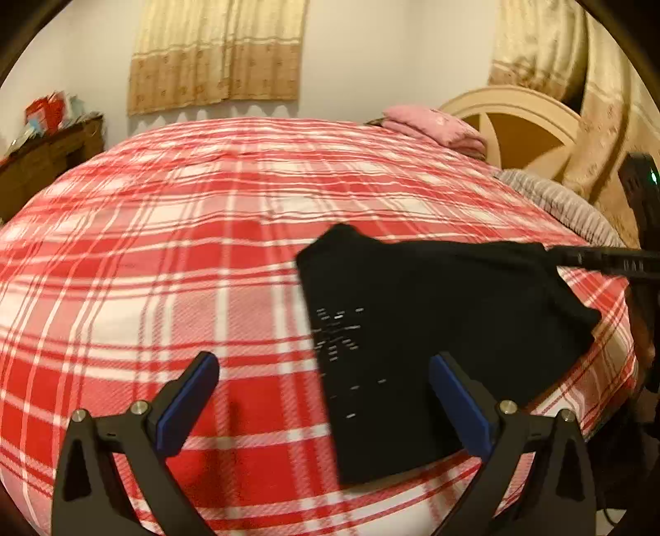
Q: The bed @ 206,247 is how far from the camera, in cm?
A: 19.9
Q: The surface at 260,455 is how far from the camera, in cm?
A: 9.8
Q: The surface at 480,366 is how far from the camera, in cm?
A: 12.4
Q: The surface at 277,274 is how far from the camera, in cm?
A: 18.6
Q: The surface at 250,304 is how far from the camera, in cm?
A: 16.1
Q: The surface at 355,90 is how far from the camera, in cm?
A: 170.9
